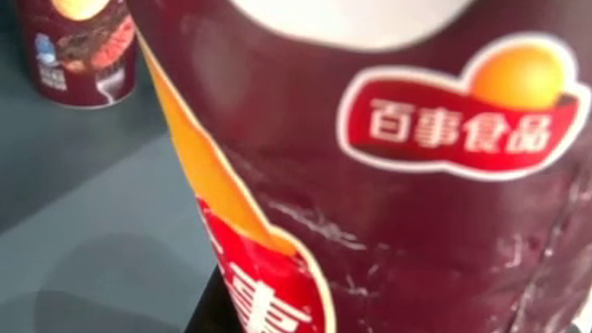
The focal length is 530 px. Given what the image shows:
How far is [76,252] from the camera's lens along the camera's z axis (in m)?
0.28

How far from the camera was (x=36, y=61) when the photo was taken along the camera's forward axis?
13.42 inches

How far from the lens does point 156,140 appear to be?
0.35 meters

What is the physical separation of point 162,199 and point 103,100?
8.9cm

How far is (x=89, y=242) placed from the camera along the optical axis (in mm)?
282

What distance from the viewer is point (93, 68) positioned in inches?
13.51

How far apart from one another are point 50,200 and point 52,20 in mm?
107

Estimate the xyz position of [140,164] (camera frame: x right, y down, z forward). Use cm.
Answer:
(-9.4, -0.1, 33.1)

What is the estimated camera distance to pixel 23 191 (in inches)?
11.63

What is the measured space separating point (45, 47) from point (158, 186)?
109 mm

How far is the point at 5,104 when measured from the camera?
0.34m

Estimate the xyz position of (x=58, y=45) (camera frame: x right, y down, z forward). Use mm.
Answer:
(-141, -72, 330)

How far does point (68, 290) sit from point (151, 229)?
55 millimetres

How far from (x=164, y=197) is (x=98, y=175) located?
0.04 meters

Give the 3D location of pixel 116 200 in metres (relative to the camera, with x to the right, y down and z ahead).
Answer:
(-0.101, 0.020, 0.306)

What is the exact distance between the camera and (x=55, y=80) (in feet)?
1.13

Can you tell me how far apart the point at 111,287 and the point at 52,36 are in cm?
16.0

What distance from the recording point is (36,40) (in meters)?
0.33
